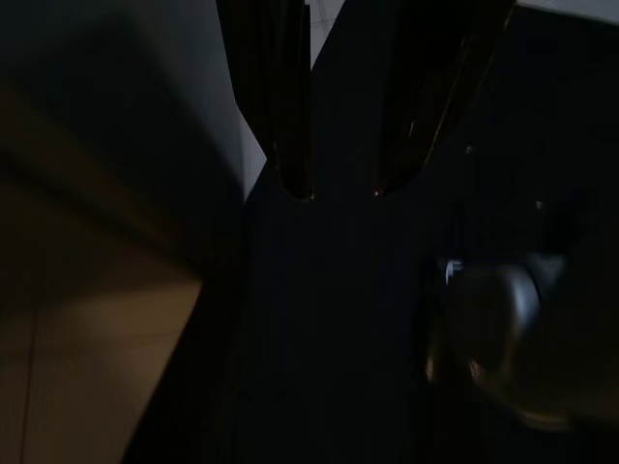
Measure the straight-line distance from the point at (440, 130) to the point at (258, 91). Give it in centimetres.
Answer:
around 3.7 centimetres
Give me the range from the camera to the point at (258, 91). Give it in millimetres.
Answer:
around 71 millimetres
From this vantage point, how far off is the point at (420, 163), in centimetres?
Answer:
around 8.7 centimetres
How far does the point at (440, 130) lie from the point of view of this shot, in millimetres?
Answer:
around 78 millimetres
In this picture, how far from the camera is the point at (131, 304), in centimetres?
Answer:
around 85.1 centimetres
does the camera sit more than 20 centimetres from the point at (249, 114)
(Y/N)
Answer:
N
